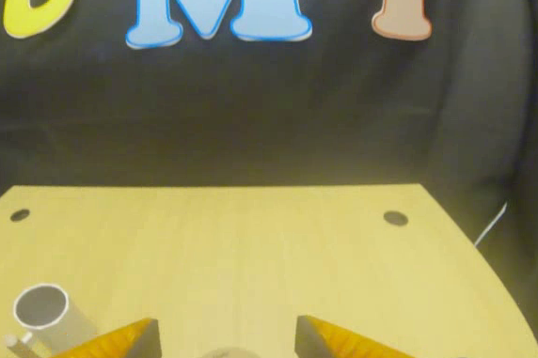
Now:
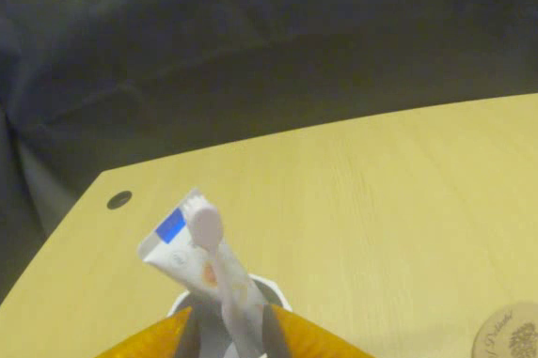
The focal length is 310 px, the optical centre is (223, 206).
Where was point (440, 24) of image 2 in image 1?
[301, 120]
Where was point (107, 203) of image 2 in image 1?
[11, 215]
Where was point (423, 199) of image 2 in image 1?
[209, 265]
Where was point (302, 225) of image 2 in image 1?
[123, 266]
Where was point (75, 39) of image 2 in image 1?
[13, 77]
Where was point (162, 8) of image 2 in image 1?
[78, 72]
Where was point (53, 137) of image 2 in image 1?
out of view
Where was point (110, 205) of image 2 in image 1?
[13, 217]
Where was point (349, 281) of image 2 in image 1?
[131, 310]
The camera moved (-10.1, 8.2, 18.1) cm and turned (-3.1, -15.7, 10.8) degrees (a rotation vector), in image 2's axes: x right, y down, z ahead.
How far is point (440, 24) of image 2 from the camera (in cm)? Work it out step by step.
Same point in image 1: (301, 120)
Lens distortion: too large to triangulate
Depth by eye ≈ 34.4 cm
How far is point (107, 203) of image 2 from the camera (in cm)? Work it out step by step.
Same point in image 1: (11, 215)
Lens distortion: too large to triangulate
Depth by eye ≈ 63.8 cm
